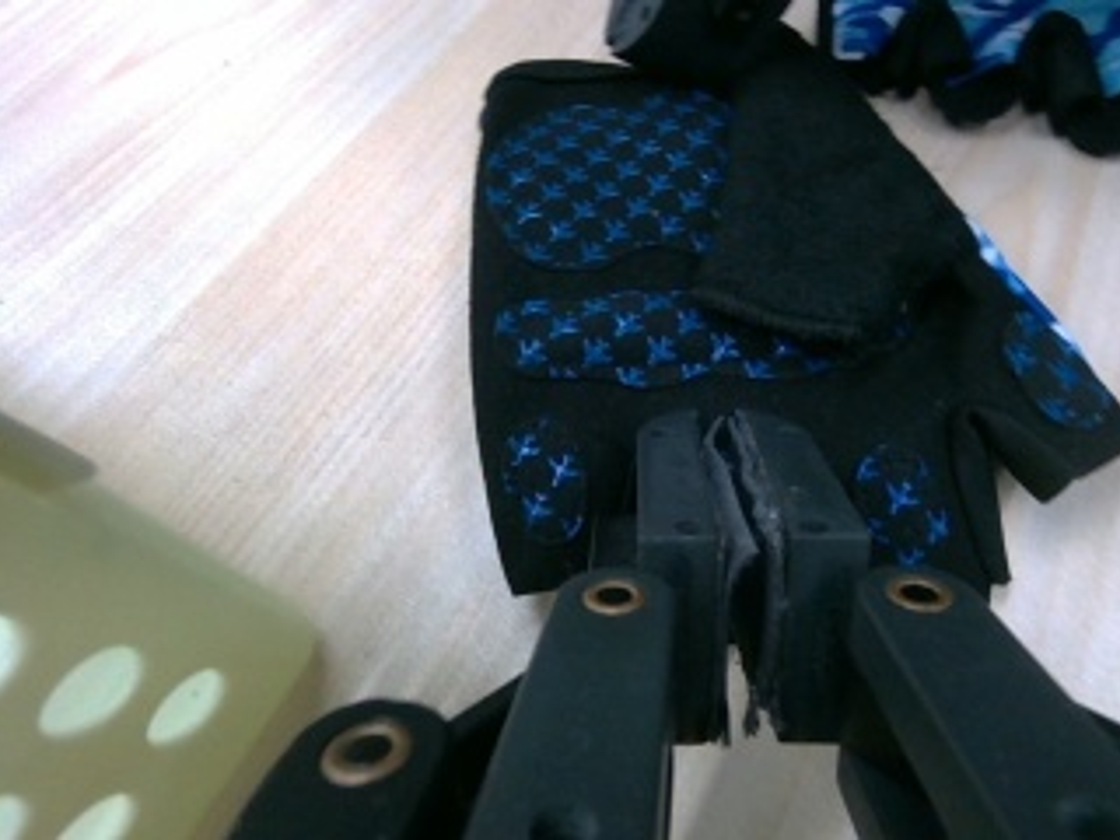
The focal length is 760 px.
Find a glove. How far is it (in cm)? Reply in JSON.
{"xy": [659, 183], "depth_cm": 13.0}
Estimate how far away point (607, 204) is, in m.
0.128
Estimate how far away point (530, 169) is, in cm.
13.3
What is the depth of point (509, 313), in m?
0.119
